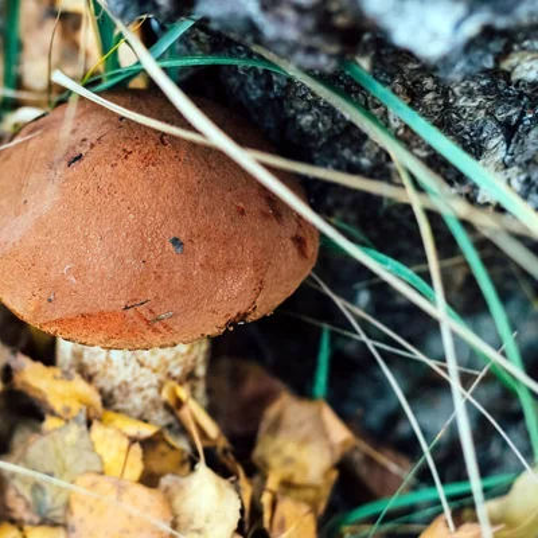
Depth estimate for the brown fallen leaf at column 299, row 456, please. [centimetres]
It's 31.7 centimetres away.
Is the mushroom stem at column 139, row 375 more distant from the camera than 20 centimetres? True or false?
true
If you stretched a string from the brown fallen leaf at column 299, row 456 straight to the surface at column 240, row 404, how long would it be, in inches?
Roughly 1.1 inches in a straight line.
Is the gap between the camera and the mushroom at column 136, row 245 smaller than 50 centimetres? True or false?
true
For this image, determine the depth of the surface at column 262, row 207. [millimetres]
Depth: 260 millimetres.
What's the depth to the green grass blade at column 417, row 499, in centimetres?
Its depth is about 29.4 centimetres.
